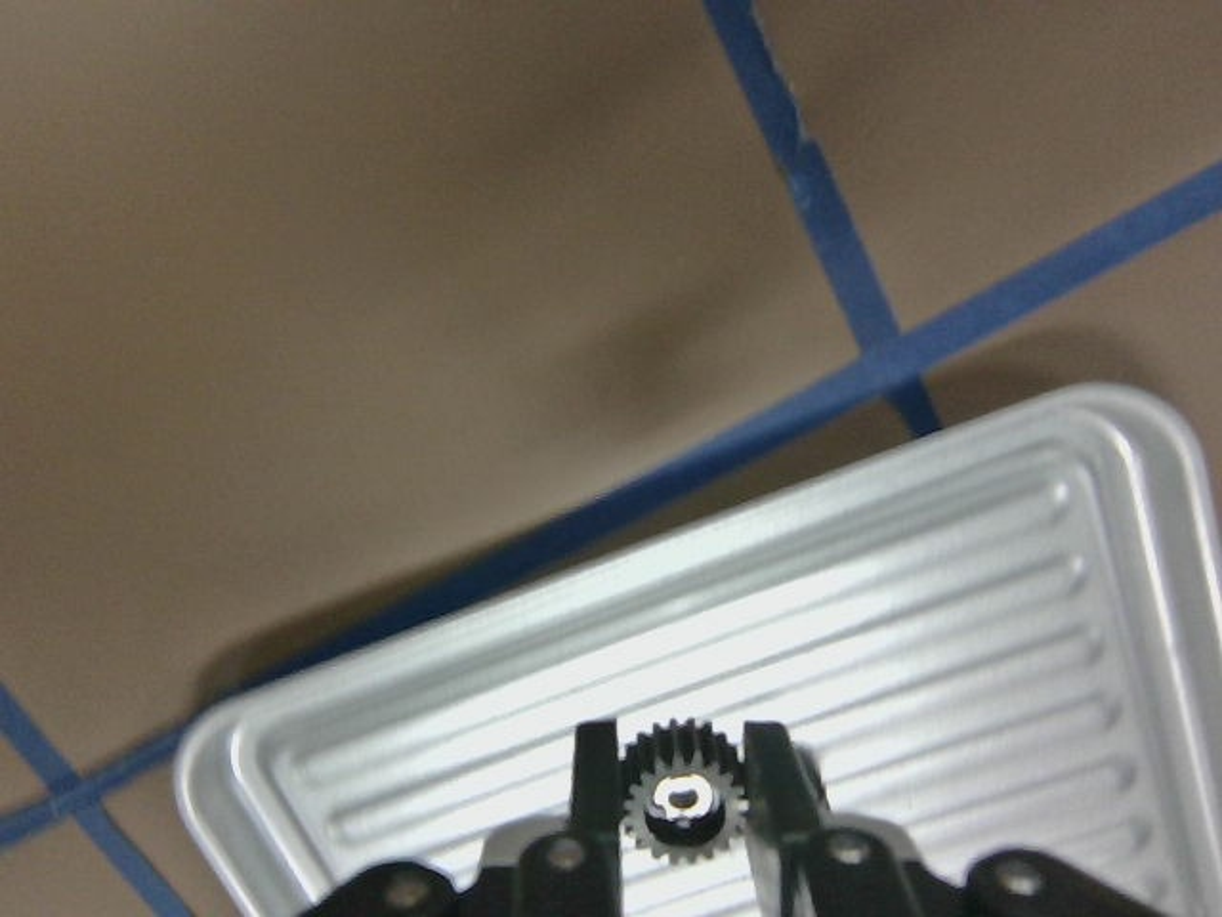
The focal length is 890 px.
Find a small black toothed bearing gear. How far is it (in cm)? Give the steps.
Position in the image: (684, 803)
Endpoints: (680, 724), (686, 860)
Size in the image = sqrt((686 - 680)^2 + (860 - 724)^2) = 136 px
True size ≈ 2.1 cm
Depth = focal length * true size / size in the image = 890 * 2.1 / 136 = 13.7 cm
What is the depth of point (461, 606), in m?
0.221
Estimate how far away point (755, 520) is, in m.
0.210
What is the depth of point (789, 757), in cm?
13.7
